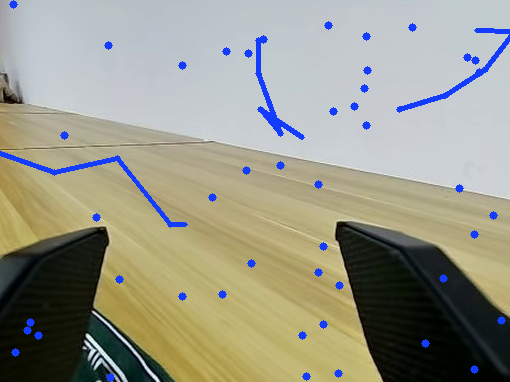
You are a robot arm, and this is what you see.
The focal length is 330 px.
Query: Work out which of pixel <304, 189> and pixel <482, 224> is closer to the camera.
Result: Pixel <482, 224>
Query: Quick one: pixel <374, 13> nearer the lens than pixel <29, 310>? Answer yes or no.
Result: No
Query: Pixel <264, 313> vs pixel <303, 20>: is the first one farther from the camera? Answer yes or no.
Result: No
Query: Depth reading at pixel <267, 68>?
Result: Around 791 mm
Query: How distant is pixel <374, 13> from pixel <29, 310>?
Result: Around 690 mm
